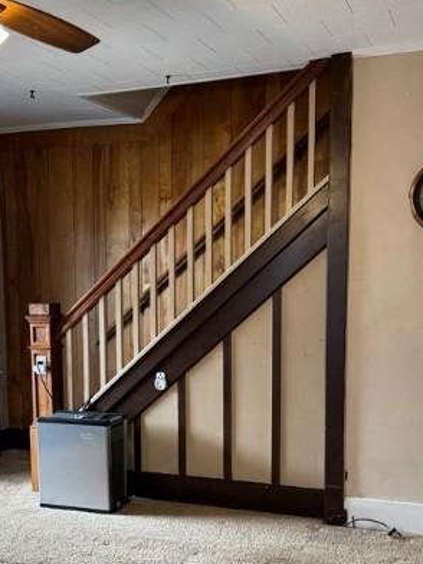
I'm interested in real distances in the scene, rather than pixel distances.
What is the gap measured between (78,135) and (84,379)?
203cm

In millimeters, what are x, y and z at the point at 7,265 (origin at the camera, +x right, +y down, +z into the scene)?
(-1727, -135, 6035)

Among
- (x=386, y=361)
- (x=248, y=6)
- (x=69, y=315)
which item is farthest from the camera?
(x=69, y=315)

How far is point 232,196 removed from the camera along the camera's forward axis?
5105 mm

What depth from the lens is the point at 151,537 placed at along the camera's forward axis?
3.89 m

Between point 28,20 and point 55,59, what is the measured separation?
5.06 feet

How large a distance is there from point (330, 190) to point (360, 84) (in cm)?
59

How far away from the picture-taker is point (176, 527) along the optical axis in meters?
4.05

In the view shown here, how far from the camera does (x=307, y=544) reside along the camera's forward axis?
3.77 m

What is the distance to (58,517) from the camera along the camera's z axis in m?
4.23

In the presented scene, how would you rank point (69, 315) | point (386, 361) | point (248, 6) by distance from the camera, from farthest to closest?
point (69, 315) → point (386, 361) → point (248, 6)

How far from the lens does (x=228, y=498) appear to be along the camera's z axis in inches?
174

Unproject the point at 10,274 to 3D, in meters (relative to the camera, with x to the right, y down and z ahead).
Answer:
(-1.70, -0.06, 6.03)

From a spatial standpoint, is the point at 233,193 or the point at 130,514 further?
the point at 233,193

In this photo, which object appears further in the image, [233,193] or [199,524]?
[233,193]

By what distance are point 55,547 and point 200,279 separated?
2.24 metres

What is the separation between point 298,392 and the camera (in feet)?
14.0

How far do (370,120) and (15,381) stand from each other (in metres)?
3.66

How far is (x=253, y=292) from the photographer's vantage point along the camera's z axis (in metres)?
4.33

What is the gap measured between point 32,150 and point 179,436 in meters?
2.79

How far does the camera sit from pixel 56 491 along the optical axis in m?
4.42

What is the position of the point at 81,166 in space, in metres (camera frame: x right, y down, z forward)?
(-1.04, -0.91, 5.79)
